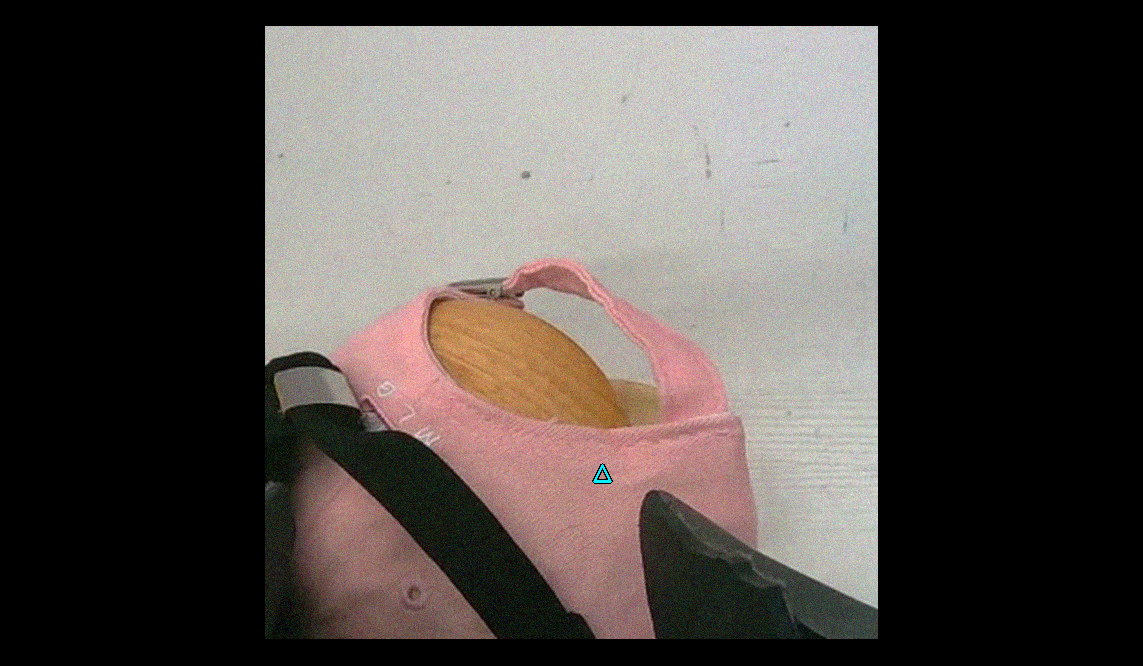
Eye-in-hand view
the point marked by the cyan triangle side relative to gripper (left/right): Right.
